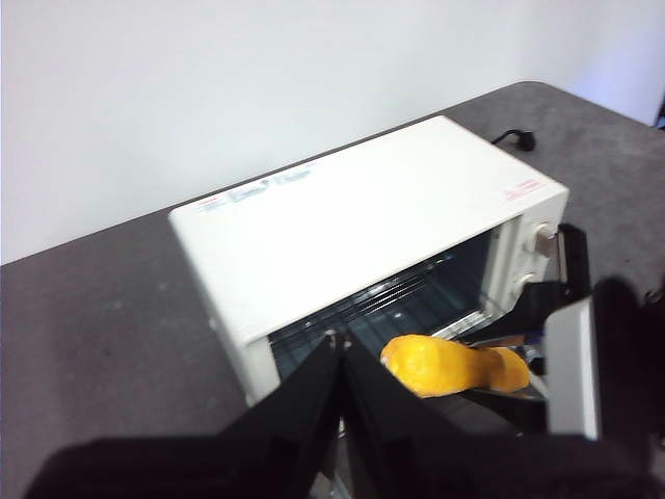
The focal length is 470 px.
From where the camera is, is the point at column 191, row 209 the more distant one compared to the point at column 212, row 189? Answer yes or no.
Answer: no
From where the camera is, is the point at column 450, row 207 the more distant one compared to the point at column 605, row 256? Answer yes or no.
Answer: no
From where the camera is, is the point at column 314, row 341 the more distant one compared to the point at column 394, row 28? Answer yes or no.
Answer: no
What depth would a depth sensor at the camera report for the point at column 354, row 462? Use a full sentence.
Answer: The point at column 354, row 462 is at a depth of 10.3 cm.
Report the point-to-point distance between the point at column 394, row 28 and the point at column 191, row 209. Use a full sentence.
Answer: The point at column 394, row 28 and the point at column 191, row 209 sit about 53.9 cm from each other.
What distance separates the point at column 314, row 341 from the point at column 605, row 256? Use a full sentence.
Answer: The point at column 314, row 341 and the point at column 605, row 256 are 41.0 cm apart.
